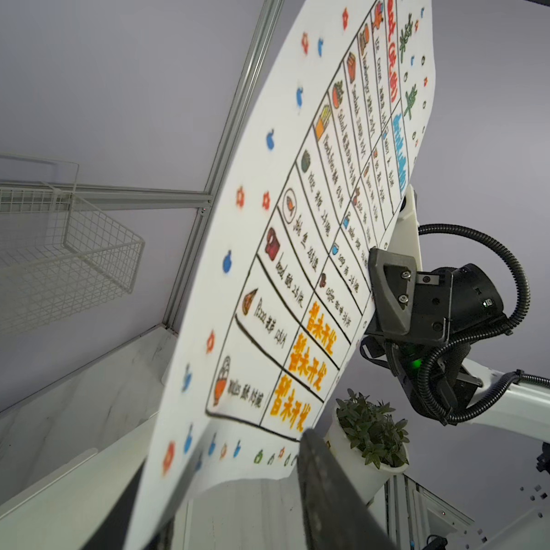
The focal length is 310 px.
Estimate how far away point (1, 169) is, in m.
0.380
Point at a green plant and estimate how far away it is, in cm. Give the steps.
Pixel: (375, 434)
Opposite edges: (355, 447), (390, 414)
Apparent size = √((390 − 355)² + (447 − 414)²) = 48 px
True size ≈ 10.0 cm
Distance = focal length × true size / apparent size = 310 × 10.0 / 48 = 64.6 cm
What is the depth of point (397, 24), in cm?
15.0
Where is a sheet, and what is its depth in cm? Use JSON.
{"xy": [280, 306], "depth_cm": 11.9}
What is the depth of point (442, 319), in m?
0.260
